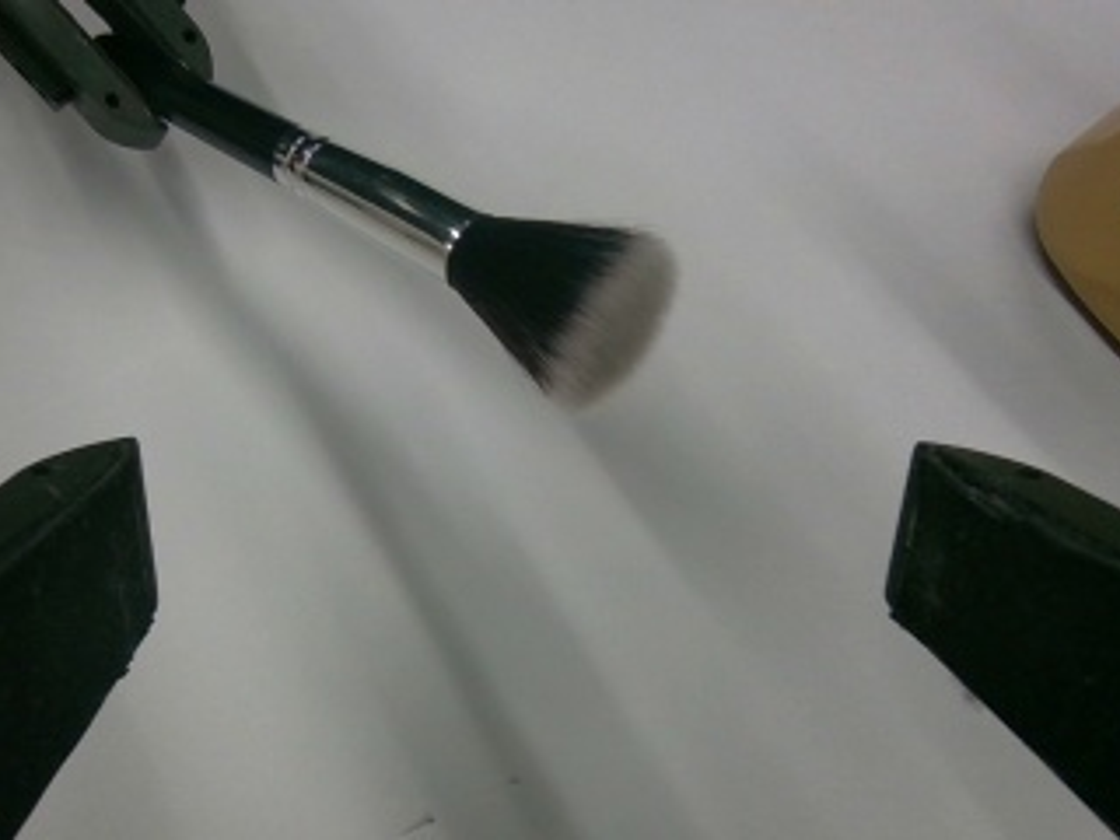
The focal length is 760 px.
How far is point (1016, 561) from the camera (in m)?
0.073
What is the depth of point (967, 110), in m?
0.206
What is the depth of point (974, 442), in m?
0.169
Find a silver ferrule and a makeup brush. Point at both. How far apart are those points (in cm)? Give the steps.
Silver ferrule: pixel (369, 194), depth: about 13.0 cm
Makeup brush: pixel (565, 285), depth: about 11.0 cm
Gap across the image: about 3.6 cm
Depth gap = 13.0 - 11.0 = 2.0 cm
Distance = sqrt(gap across the image^2 + depth gap^2) = sqrt(3.6^2 + 2.0^2) = 4.1 cm
